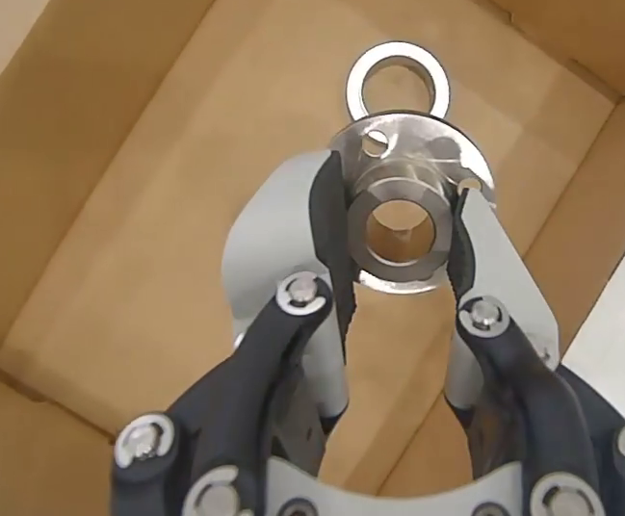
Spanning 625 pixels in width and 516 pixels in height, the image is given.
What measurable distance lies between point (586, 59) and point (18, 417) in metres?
0.319

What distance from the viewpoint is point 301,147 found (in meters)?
0.228

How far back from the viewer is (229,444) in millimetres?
71

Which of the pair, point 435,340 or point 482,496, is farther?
point 435,340

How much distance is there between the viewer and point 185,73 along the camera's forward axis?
23.0 centimetres

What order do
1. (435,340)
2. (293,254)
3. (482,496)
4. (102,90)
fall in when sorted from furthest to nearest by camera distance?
(435,340), (102,90), (293,254), (482,496)

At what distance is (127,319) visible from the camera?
0.246 meters

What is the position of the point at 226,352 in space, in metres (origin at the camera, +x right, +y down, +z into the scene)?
(-0.041, 0.046, 0.243)

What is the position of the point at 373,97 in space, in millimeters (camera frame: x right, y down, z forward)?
(29, -79, 219)

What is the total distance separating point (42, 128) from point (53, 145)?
0.033 feet

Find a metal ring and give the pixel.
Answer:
(356,81)

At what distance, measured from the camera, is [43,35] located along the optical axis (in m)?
0.177

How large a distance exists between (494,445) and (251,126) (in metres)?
0.189

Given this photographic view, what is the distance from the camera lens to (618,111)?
20.4 cm

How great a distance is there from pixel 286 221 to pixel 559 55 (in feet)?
0.650

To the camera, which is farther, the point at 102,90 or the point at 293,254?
the point at 102,90

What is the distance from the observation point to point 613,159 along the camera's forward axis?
193mm

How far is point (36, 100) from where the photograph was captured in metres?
0.191
